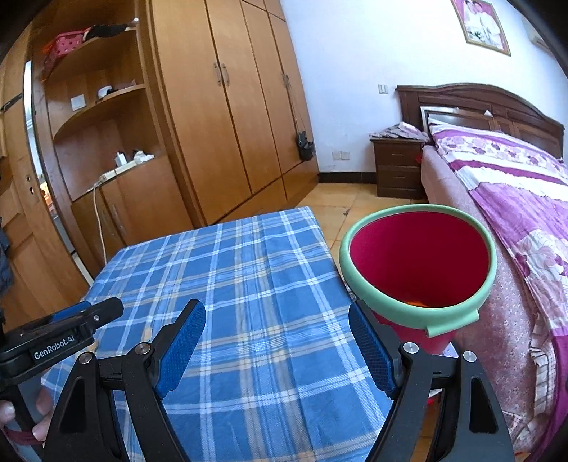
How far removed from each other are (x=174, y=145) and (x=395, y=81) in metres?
1.898

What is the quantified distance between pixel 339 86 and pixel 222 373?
227.1cm

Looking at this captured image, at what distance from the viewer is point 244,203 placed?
1.285 m

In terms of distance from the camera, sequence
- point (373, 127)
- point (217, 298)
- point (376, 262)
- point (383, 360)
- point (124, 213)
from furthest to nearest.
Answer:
1. point (373, 127)
2. point (124, 213)
3. point (376, 262)
4. point (217, 298)
5. point (383, 360)

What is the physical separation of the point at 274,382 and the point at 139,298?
0.299m

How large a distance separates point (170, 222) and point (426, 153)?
5.579 ft

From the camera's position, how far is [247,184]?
1294mm

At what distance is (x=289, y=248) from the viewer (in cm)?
38.9

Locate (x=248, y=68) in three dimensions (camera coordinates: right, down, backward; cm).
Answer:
(-22.5, -106.8, -116.0)

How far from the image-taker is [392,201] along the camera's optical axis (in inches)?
66.92

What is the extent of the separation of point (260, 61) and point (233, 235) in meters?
1.459

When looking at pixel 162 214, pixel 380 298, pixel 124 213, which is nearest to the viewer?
pixel 380 298

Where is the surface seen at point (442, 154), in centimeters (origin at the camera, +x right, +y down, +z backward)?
(106.5, -53.1, -114.7)

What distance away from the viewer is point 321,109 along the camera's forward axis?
1957 millimetres

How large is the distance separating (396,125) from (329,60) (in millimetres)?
888

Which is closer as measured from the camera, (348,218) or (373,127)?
(348,218)

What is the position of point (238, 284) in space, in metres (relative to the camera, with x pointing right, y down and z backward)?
(-0.069, 0.081, -0.329)

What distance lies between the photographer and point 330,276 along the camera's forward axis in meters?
0.302

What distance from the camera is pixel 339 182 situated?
7.483ft

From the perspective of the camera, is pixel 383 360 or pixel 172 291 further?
pixel 172 291

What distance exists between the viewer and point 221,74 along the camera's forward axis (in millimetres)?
977

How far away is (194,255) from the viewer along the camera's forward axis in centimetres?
43.0

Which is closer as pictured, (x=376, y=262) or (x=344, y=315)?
(x=344, y=315)
